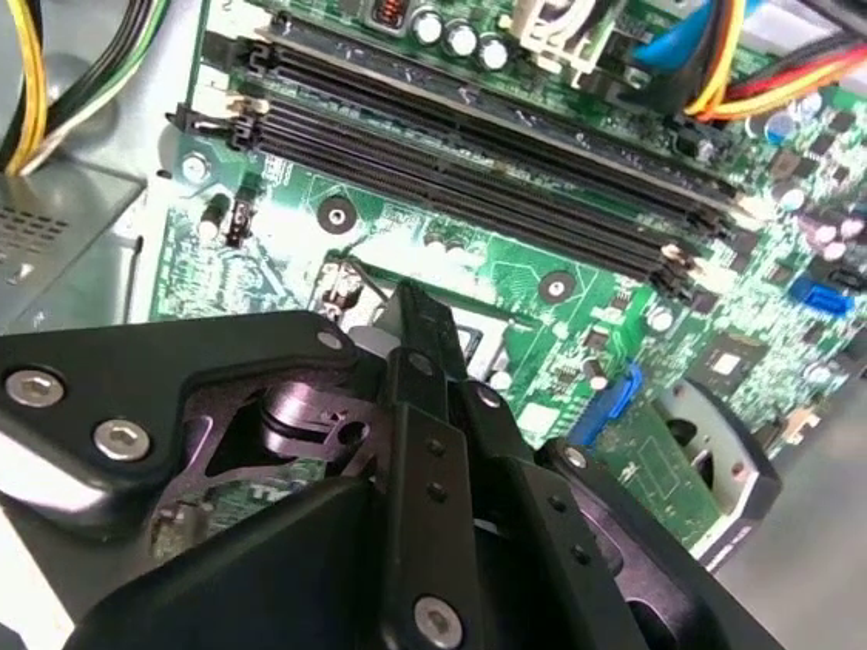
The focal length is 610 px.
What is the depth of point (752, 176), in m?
0.18
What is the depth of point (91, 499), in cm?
6.6
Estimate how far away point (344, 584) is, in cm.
7.3
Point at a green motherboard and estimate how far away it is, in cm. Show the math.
Pixel: (269, 232)
Opposite edges: (168, 207), (854, 335)
Apparent span = sqrt((854 - 168)**2 + (335 - 207)**2) = 698 px
Real span ~ 23.4 cm
Depth = focal length * real span / apparent span = 610 * 23.4 / 698 = 20.4 cm
